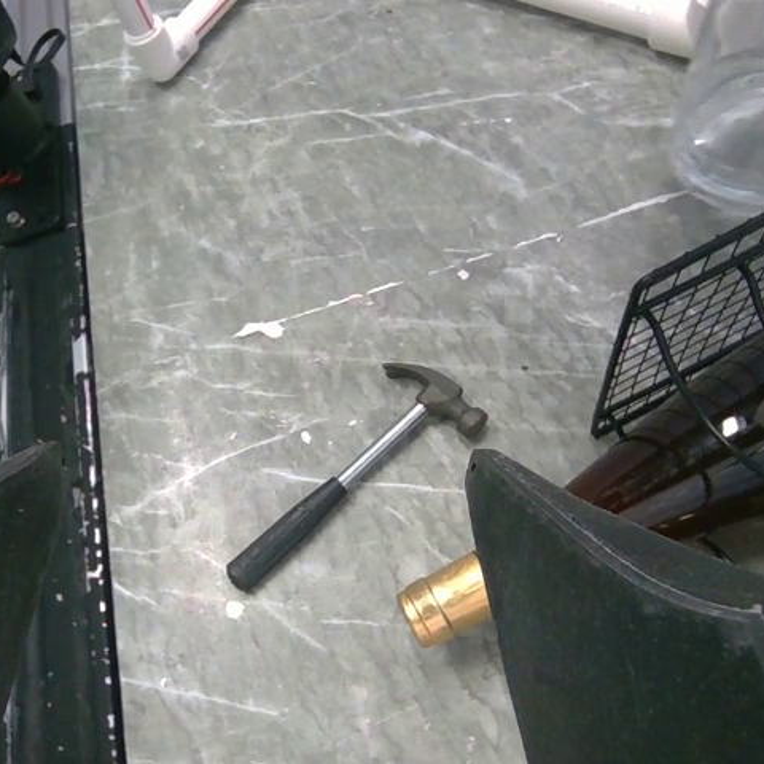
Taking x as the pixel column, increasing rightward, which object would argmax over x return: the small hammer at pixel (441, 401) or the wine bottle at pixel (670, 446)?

The wine bottle.

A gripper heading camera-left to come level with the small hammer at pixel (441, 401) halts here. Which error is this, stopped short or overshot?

Overshot.

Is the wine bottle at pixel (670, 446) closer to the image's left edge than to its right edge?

No.

